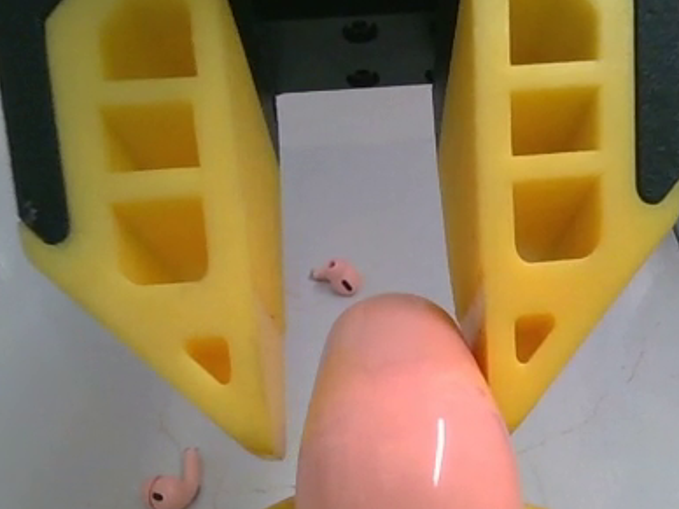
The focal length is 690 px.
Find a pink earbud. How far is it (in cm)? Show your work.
Location: (168, 495)
Edges: (150, 508), (200, 467)
Apparent span = sqrt((200 - 150)^2 + (508 - 467)^2) = 65 px
Real span ≈ 2.5 cm
Distance from the camera = focal length * real span / apparent span = 690 * 2.5 / 65 = 26.5 cm
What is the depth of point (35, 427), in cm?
32.7
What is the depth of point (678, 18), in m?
0.082
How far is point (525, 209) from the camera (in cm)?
8.7
